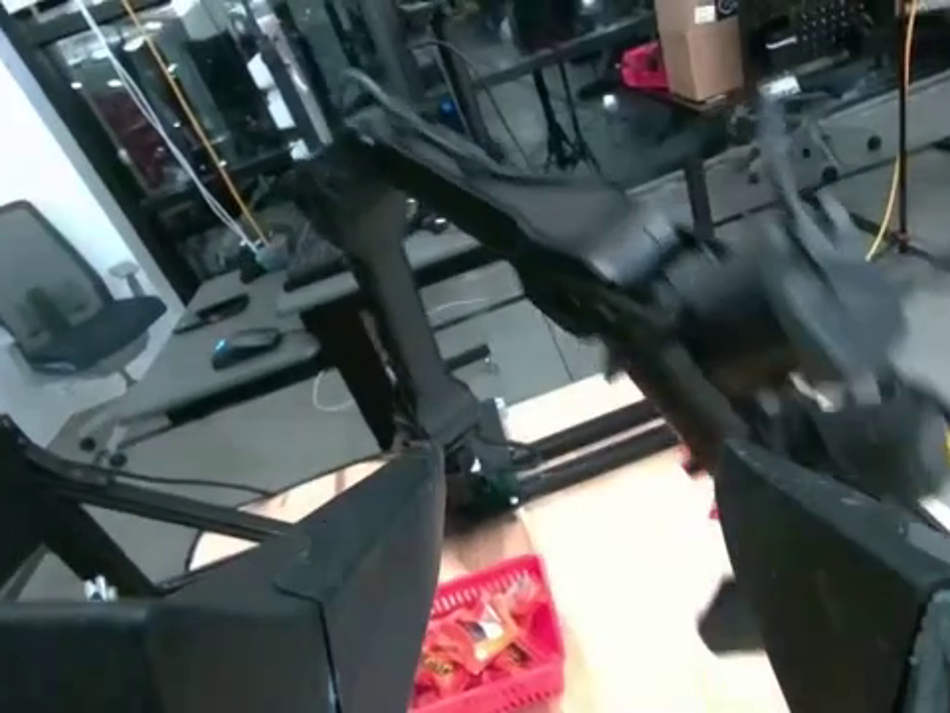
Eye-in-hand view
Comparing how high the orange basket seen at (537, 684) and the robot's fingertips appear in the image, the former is lower.
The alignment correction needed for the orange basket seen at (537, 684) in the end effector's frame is 0.6 cm to the left and 35.4 cm down.
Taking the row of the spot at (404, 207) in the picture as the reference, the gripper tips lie below it.
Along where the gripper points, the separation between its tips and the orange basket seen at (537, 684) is 27.8 cm.
